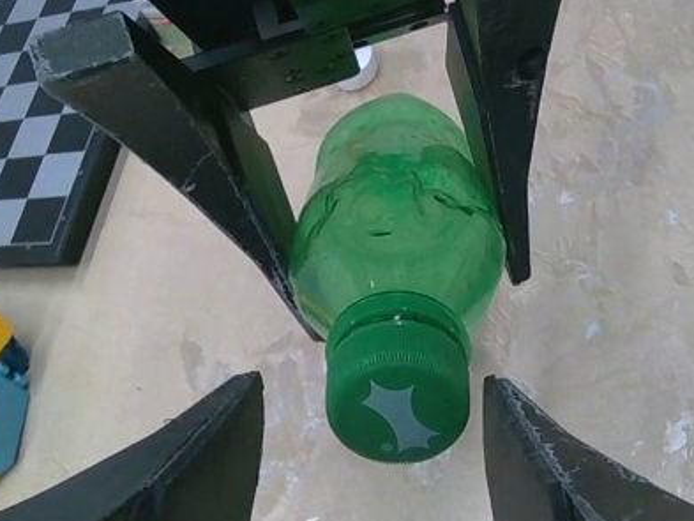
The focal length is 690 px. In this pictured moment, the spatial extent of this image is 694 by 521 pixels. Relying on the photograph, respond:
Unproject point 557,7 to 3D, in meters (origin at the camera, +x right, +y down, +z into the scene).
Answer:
(0.047, -0.056, 0.152)

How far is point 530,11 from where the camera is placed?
0.494 ft

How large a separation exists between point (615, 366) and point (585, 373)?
0.046 ft

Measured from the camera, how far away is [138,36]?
14.3cm

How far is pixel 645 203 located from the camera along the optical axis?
0.336 m

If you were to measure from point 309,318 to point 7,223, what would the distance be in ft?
1.208

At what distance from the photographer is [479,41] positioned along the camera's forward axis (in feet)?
0.510

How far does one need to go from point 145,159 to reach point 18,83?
0.451 meters

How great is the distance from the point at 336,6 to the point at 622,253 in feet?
0.723

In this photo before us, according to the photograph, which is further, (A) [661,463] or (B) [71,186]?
(B) [71,186]

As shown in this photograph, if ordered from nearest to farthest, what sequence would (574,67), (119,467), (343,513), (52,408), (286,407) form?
(119,467)
(343,513)
(286,407)
(574,67)
(52,408)

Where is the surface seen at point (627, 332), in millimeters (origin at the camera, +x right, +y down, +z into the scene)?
(131, 34, 310)

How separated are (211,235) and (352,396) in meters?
0.316

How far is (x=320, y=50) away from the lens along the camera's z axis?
195mm

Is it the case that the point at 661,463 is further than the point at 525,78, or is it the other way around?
the point at 661,463

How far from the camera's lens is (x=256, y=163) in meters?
0.205

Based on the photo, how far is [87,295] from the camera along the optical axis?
452 mm

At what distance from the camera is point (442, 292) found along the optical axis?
161 mm

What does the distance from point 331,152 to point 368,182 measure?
0.125 ft

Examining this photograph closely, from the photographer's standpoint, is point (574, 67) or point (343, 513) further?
point (574, 67)

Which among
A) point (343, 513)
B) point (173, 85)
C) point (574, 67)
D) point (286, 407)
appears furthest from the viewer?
point (574, 67)

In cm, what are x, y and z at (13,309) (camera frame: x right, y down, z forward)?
(-21.9, 3.3, 47.1)

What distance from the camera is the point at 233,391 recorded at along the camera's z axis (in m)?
0.137
